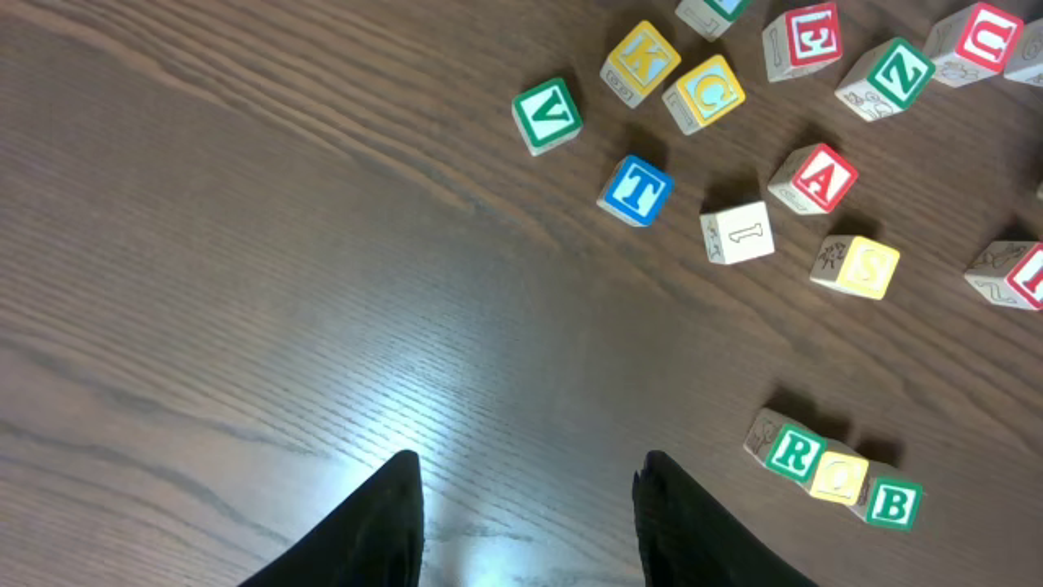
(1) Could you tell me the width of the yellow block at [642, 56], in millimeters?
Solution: 30
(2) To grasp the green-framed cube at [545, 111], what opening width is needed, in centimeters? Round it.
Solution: 3
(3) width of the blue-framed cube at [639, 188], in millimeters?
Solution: 33
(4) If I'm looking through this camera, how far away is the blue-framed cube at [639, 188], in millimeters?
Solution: 294
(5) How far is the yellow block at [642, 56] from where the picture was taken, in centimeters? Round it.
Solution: 29
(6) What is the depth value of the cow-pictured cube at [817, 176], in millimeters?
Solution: 296
